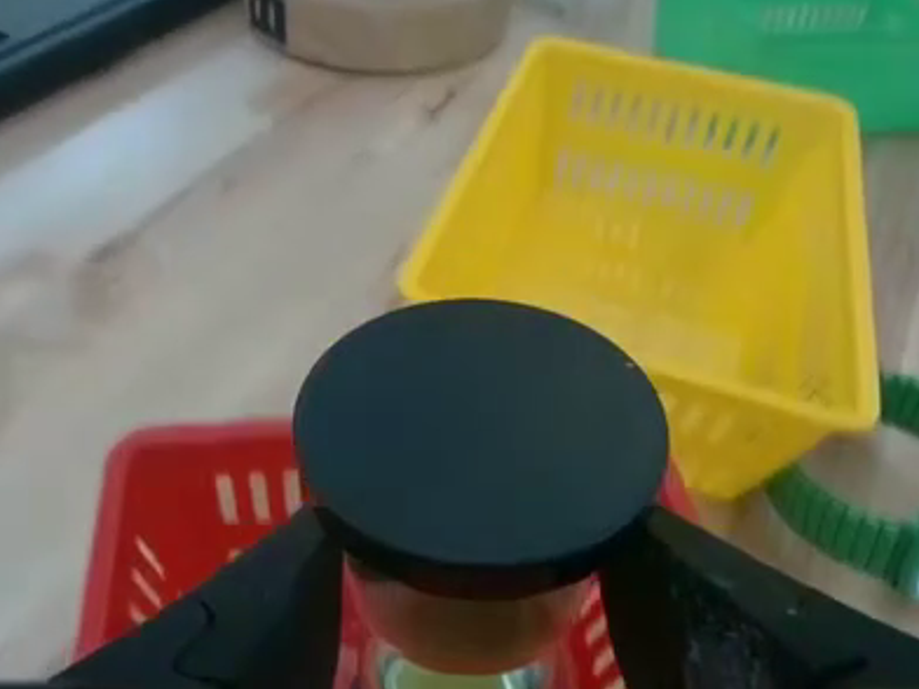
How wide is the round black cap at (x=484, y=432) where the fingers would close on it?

0.044 m

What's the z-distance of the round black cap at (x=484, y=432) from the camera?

0.092 m

